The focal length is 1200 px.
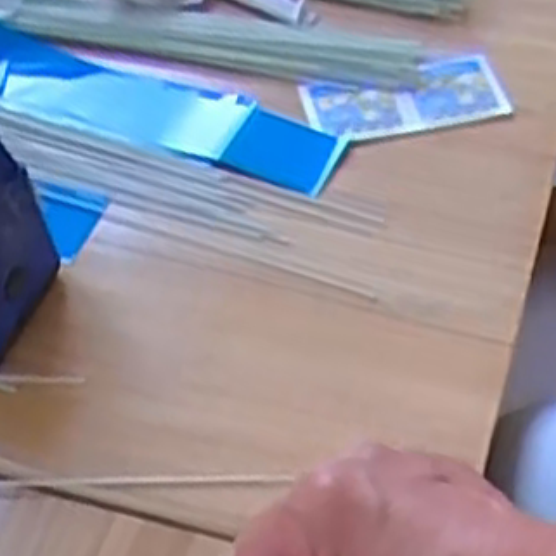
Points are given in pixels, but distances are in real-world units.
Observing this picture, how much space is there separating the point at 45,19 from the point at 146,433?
0.892 feet

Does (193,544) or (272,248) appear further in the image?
(272,248)

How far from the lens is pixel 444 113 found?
599 millimetres

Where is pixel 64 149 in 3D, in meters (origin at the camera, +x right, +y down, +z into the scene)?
(-0.105, -0.063, 0.591)

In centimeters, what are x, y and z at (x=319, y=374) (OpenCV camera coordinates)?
(1.7, 4.0, 49.8)

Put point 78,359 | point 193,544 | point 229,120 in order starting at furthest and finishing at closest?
point 229,120, point 78,359, point 193,544

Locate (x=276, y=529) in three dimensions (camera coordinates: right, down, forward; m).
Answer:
(-0.001, 0.081, 0.387)

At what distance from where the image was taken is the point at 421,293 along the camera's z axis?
1.740 ft

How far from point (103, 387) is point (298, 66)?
0.22 meters

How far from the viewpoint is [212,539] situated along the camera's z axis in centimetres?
45.6

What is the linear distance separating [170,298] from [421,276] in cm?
11.2

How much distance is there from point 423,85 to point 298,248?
12.3cm

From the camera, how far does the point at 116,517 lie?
464 millimetres

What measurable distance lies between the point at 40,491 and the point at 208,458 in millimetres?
68

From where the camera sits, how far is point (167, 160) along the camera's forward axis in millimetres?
588

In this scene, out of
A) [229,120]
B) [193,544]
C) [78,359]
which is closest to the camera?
[193,544]

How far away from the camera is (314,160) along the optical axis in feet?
1.92

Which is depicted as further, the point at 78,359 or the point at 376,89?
the point at 376,89

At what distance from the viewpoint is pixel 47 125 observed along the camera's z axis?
59.9 centimetres

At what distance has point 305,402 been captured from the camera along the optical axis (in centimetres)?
49.0

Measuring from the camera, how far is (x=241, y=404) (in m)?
0.49

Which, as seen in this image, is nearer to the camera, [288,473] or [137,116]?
[288,473]

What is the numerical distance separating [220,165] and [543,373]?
0.73m
